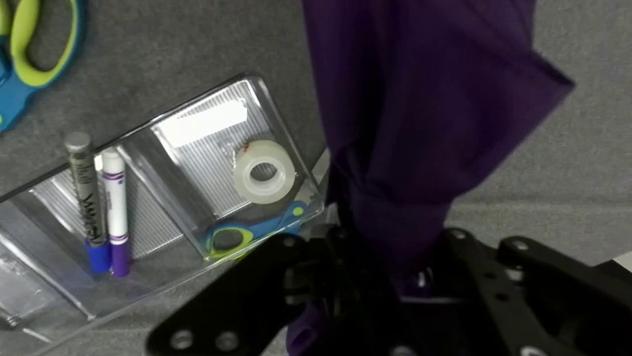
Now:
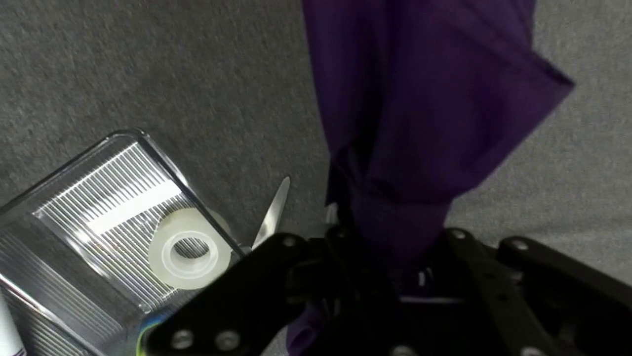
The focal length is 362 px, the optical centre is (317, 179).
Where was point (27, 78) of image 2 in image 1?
[165, 18]
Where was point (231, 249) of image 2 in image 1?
[296, 173]
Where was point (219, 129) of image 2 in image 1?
[300, 80]
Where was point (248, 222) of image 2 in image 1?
[307, 159]
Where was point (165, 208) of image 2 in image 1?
[246, 137]
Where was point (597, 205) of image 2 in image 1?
[578, 185]
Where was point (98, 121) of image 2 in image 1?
[211, 61]
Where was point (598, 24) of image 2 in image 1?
[609, 35]
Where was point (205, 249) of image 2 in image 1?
[277, 173]
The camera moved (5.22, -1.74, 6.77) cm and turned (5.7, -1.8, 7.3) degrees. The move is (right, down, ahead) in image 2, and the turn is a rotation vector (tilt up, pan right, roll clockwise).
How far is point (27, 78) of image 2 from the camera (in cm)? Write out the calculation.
Same point in image 1: (165, 18)
Lens distortion: small
With the camera's turn undone = (165, 18) rotated by (-5.7, 1.8, -7.3) degrees = (167, 80)
Shift in x = 167 − 27 = 140 px
Pixels from centre = 167 − 317 = -150 px
Depth = (focal length × move right − pixels from centre × move ahead) ÷ shift = (362 × 5.22 − (-150) × 6.77) ÷ 140 = (1889.64 − (-1015.5)) ÷ 140 = 2905.14 ÷ 140 = 20.8 cm
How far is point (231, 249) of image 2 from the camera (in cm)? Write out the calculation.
Same point in image 1: (296, 173)
Lens distortion: small
With the camera's turn undone = (296, 173) rotated by (-5.7, 1.8, -7.3) degrees = (309, 211)
Shift in x = 309 − 231 = 78 px
Pixels from centre = 309 − 317 = -8 px
Depth = (focal length × move right − pixels from centre × move ahead) ÷ shift = (362 × 5.22 − (-8) × 6.77) ÷ 78 = (1889.64 − (-54.16)) ÷ 78 = 1943.8 ÷ 78 = 24.9 cm
